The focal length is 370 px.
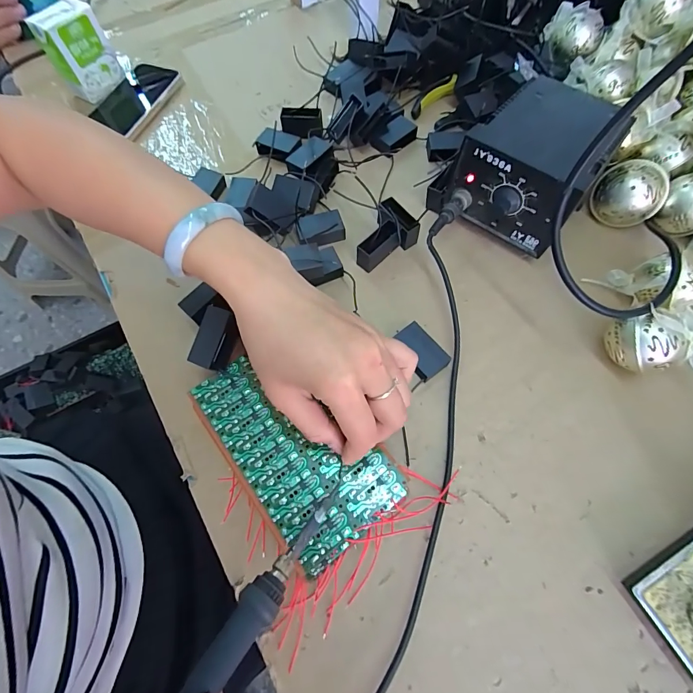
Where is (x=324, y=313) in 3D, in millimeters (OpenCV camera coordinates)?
(-13, -19, 214)

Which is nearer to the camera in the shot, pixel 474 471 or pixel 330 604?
pixel 330 604

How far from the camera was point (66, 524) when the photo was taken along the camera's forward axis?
0.30m

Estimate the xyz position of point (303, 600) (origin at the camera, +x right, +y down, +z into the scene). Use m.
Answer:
(-0.031, 0.182, 0.262)

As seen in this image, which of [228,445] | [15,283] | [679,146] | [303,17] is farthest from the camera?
[15,283]

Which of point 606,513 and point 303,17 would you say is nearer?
point 606,513

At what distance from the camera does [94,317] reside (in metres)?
1.23

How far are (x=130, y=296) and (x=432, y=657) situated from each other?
0.40m

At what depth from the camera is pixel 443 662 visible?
0.814ft

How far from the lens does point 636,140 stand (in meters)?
0.38

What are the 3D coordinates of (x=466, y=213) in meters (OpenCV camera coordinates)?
(0.123, -0.137, 0.377)

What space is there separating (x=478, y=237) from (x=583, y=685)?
371 mm

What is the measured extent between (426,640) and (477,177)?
380 millimetres

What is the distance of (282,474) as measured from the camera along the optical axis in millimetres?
266

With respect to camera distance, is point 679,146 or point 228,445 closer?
point 228,445

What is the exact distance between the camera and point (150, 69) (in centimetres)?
49.5

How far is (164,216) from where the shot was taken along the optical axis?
22.5 centimetres

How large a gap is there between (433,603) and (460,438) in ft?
0.40

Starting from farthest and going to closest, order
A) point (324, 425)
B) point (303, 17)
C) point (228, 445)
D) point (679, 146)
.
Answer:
1. point (303, 17)
2. point (679, 146)
3. point (228, 445)
4. point (324, 425)

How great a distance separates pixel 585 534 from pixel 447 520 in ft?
0.34

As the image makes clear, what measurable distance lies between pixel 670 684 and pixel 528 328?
0.27 metres

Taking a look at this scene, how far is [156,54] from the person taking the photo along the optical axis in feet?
1.74

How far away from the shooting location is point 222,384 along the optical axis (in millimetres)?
294
